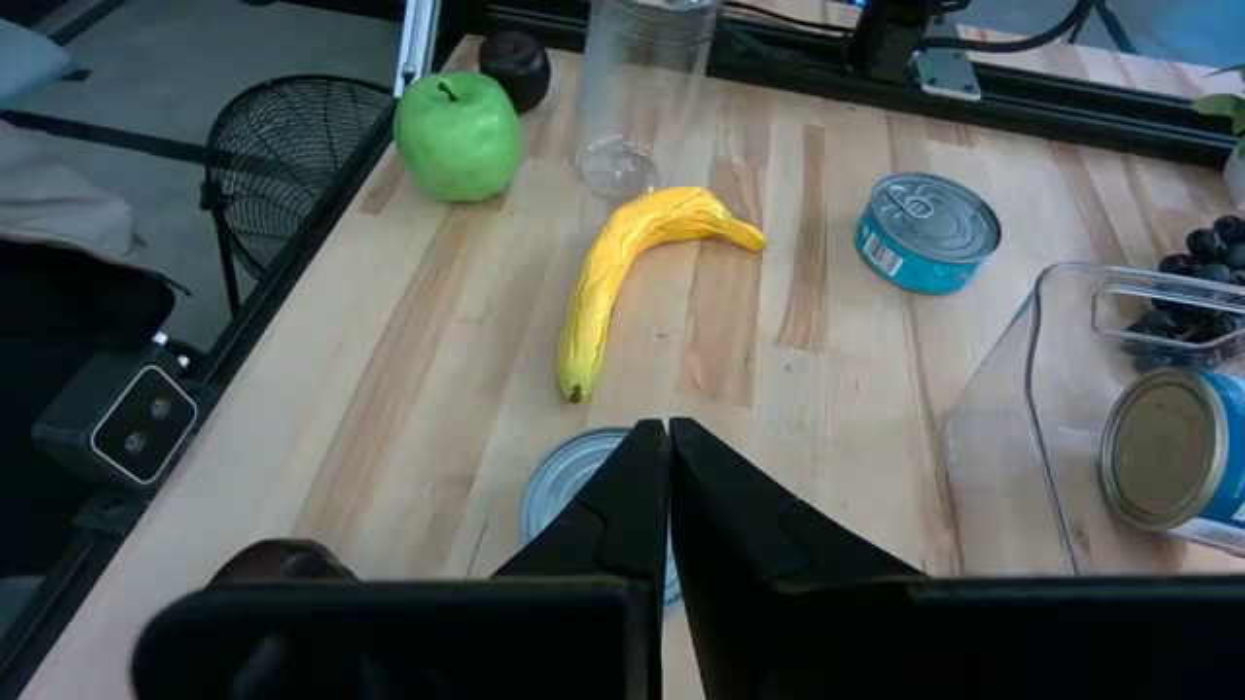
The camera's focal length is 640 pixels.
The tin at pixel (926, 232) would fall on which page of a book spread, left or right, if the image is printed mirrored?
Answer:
Left
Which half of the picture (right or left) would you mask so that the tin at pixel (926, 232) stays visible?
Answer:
Left
